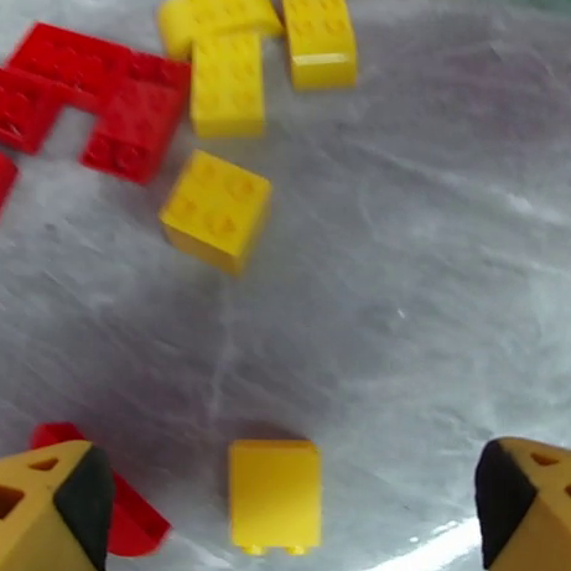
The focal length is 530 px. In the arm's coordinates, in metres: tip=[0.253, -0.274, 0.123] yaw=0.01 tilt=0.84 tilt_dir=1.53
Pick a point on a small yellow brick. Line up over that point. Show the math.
Small yellow brick: pixel (274, 494)
Spot straight below the gripper: (283, 435)
Offset right in the image ~ -0.004 m
Offset up in the image ~ -0.022 m
Image right, in the arm's axes = (cos(yaw), sin(yaw)) = (cos(0.01), sin(0.01)) = (1.000, 0.010)
Image up, in the arm's axes = (-sin(yaw), cos(yaw)) = (-0.010, 1.000)
Move = offset right * image right + offset up * image up = -0.004 * (1.000, 0.010) + (-0.022) * (-0.010, 1.000) = (-0.004, -0.022) m
Target = tip + move = (0.253, -0.274) + (-0.004, -0.022) = (0.249, -0.296) m
Distance to move = sqrt((-0.004)**2 + (-0.022)**2) = 0.022 m
Lined up already (within 0.02 m)? 0.022 >= 0.02, so no
